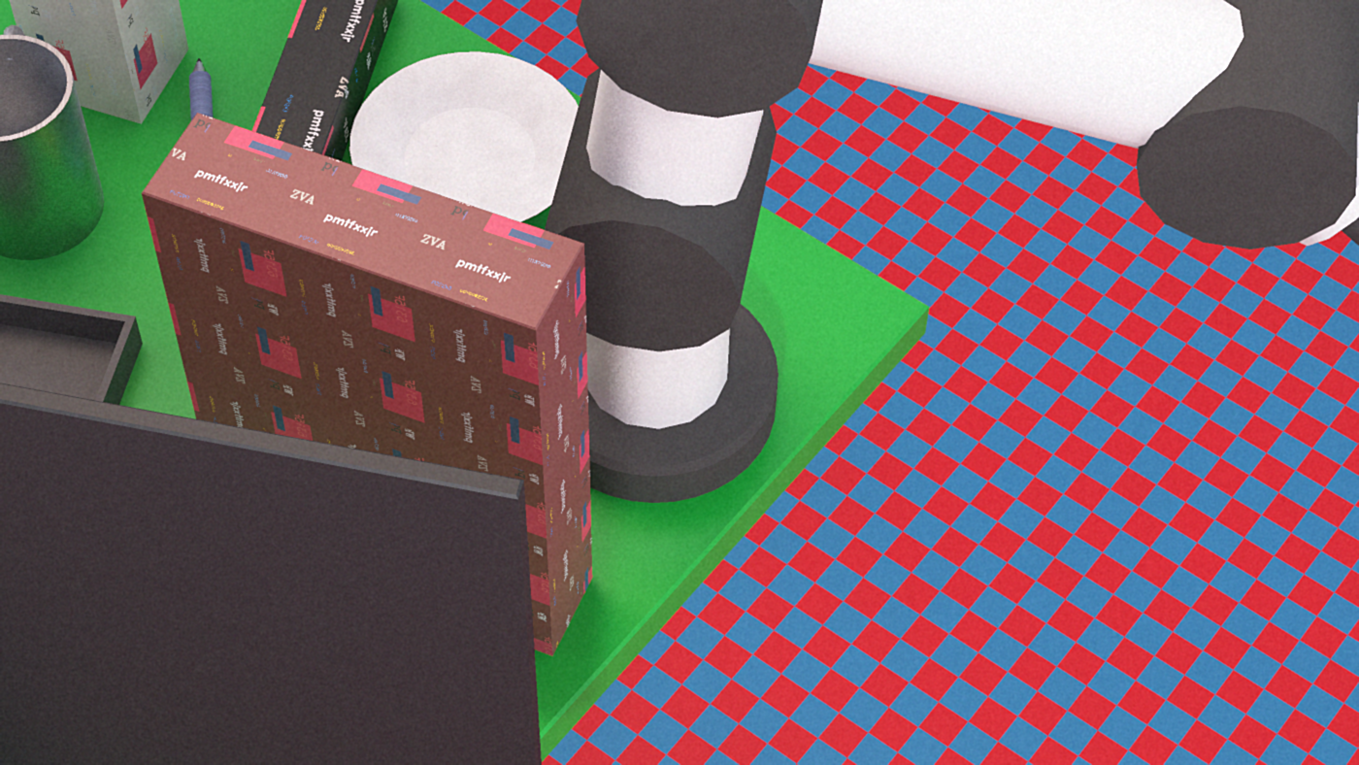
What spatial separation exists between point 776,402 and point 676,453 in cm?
7.4

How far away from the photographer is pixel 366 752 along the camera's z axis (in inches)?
41.51

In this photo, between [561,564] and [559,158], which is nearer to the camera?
[561,564]

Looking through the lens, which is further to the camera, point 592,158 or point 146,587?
point 592,158

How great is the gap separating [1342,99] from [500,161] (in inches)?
21.21

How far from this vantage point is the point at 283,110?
154.2cm

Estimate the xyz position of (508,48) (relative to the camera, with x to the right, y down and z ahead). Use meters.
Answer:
(-0.184, -0.360, 2.806)

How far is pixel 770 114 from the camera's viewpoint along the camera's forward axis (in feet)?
4.393

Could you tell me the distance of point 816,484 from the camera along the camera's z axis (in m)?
2.490

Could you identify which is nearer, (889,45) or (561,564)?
(889,45)

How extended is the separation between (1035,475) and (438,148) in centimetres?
107.0

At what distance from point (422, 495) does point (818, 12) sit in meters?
0.361

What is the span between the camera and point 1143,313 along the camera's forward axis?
8.575 ft

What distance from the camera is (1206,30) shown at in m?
1.229

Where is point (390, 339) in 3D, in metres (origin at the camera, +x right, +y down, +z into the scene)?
(-0.132, -0.020, 1.195)

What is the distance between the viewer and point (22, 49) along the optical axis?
1.490 meters

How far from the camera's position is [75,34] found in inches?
60.56

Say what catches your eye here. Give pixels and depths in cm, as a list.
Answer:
- plate (469, 131): 158.4 cm
